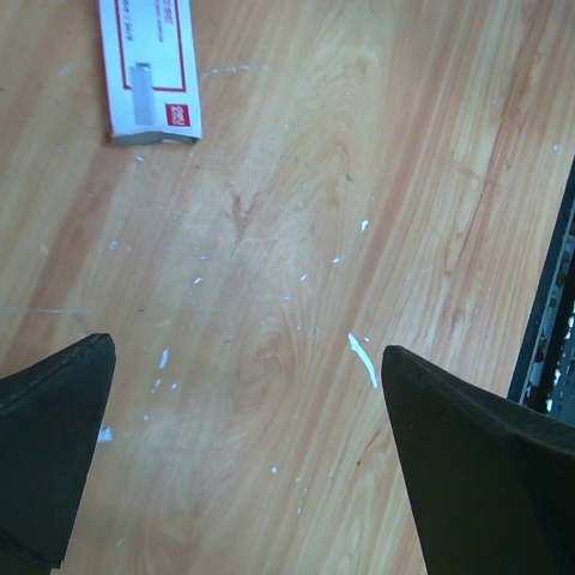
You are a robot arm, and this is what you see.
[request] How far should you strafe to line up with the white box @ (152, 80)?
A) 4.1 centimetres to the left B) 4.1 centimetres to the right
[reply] A
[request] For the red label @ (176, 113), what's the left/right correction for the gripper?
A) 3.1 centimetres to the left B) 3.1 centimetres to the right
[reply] A
